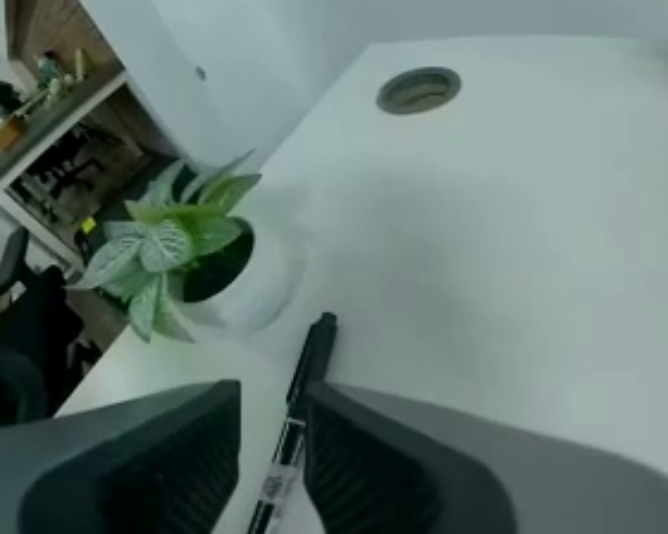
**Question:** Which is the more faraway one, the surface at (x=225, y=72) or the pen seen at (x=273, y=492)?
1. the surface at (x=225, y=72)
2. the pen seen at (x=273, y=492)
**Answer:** 1. the surface at (x=225, y=72)

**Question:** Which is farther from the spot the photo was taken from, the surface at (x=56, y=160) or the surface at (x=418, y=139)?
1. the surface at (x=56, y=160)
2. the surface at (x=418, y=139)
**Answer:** 1. the surface at (x=56, y=160)

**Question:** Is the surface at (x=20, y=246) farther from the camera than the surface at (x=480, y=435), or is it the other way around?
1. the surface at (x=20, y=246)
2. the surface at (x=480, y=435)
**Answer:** 1. the surface at (x=20, y=246)

